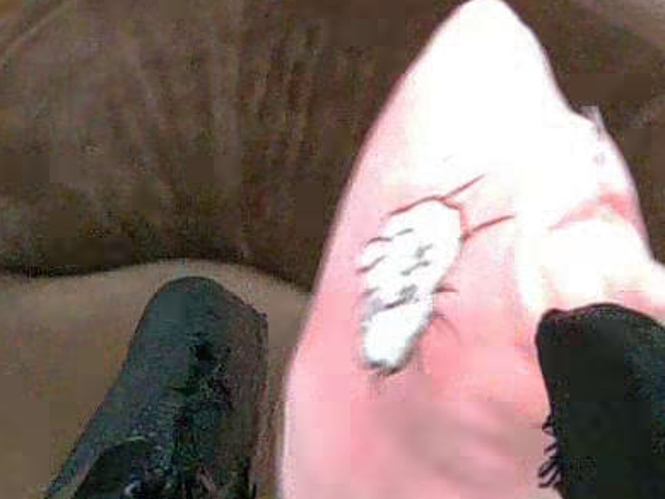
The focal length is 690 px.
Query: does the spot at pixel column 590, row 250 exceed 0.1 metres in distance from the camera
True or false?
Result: True
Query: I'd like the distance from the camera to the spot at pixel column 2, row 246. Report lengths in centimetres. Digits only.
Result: 75.1
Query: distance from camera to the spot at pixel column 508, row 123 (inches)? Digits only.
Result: 12.5
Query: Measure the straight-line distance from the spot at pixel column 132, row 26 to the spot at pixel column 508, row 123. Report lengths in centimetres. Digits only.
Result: 52.2
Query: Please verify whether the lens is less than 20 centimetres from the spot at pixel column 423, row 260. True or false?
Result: False
